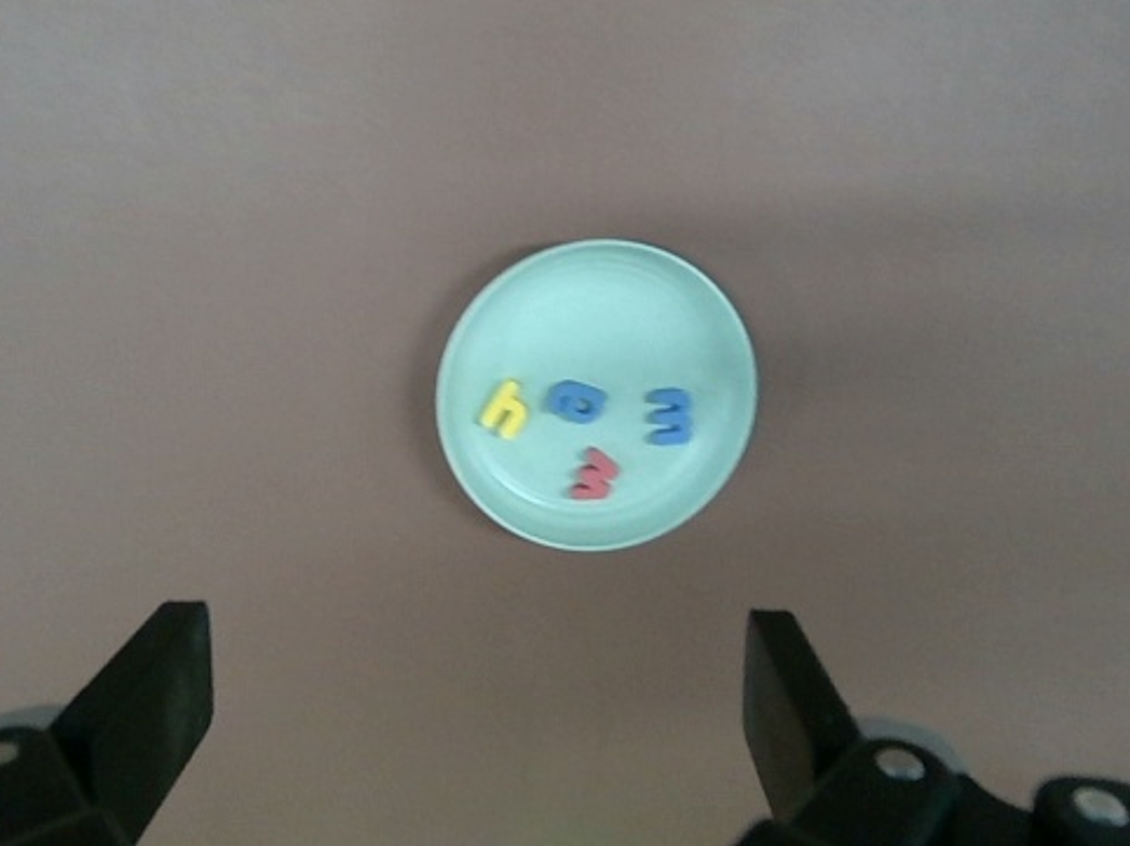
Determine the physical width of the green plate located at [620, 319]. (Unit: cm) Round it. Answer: 20 cm
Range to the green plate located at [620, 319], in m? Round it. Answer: 0.57 m
